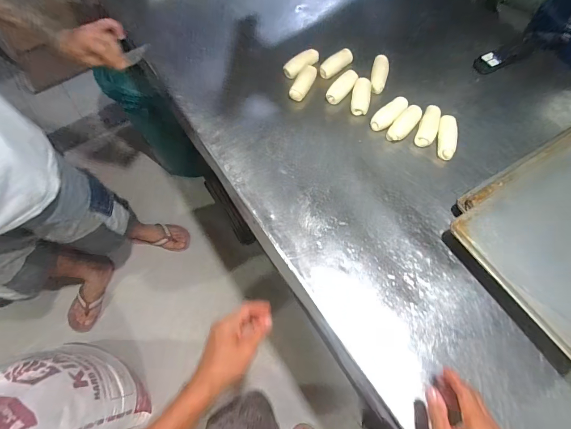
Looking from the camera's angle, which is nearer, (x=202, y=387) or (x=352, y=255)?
(x=202, y=387)

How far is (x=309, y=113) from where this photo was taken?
72.8 cm

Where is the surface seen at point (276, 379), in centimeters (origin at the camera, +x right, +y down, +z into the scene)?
(-3.1, 58.4, 116.1)

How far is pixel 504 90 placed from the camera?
722 mm

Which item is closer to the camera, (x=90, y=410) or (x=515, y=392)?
(x=515, y=392)

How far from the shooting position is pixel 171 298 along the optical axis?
4.448ft

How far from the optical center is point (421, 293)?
0.539m

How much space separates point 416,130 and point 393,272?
31.3 centimetres

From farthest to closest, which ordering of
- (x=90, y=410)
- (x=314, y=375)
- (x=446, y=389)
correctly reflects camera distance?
(x=314, y=375), (x=90, y=410), (x=446, y=389)

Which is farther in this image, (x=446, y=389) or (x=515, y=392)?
(x=515, y=392)

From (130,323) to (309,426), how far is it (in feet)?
2.551

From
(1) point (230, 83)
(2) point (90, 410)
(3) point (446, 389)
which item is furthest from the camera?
(2) point (90, 410)

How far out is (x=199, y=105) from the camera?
728mm

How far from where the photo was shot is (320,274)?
1.873ft

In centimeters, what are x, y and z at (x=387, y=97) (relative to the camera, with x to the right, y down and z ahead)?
(23.1, -26.3, 72.2)

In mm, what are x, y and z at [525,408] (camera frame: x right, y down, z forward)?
(352, 284, 463)

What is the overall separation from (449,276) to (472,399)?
8.09 inches

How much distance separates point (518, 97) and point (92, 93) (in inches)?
77.70

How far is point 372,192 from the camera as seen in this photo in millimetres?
632

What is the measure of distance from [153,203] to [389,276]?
118.7 centimetres

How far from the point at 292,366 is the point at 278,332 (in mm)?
128

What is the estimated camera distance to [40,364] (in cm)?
85.7

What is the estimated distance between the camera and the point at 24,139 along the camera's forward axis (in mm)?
694
